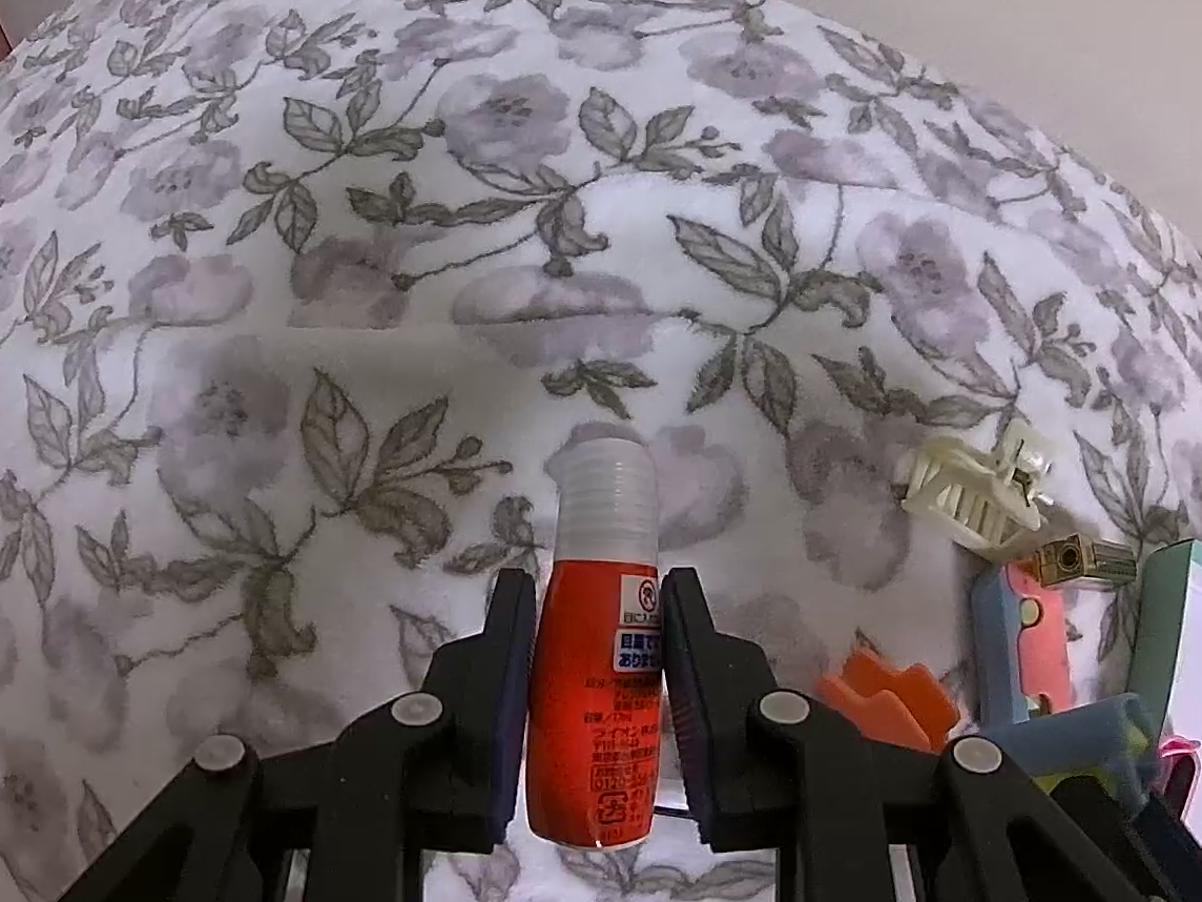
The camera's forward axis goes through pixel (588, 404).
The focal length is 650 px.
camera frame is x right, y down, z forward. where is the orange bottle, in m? [0.001, 0.044, 0.101]
